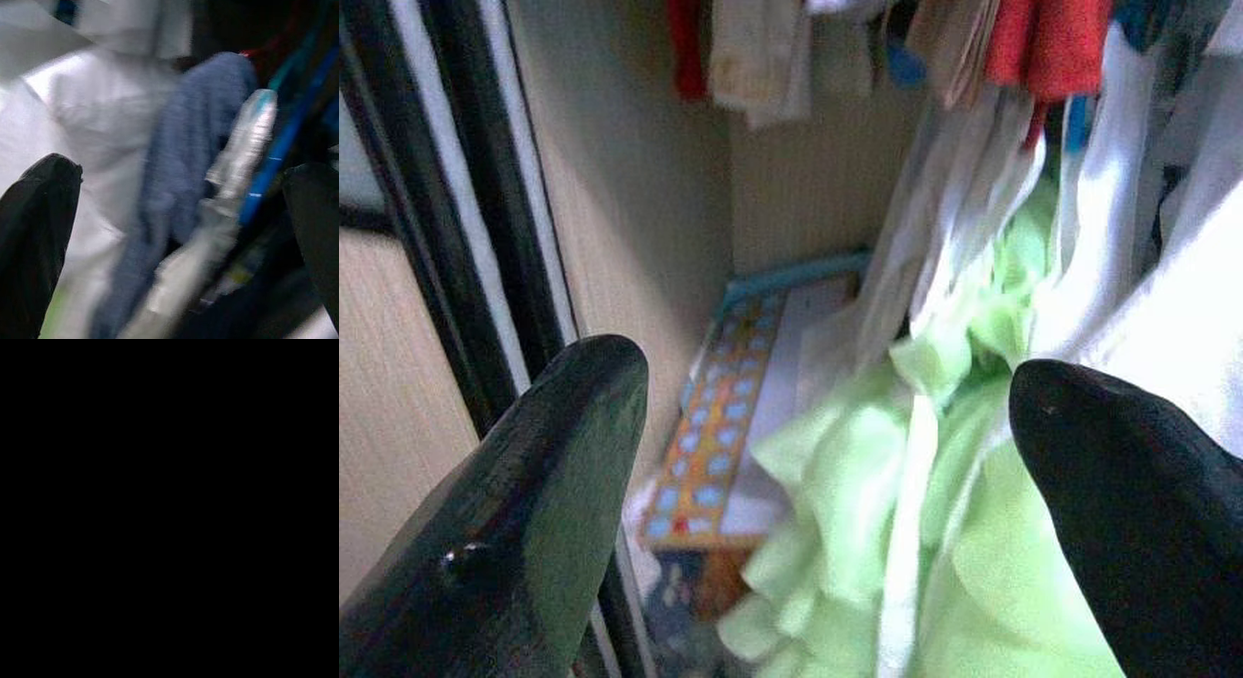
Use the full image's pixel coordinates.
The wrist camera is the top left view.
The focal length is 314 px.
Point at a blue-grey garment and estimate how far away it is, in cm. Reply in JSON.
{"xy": [189, 146], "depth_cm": 21.5}
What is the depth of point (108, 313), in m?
0.30
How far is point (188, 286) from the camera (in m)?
0.26
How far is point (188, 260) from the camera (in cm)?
26.0
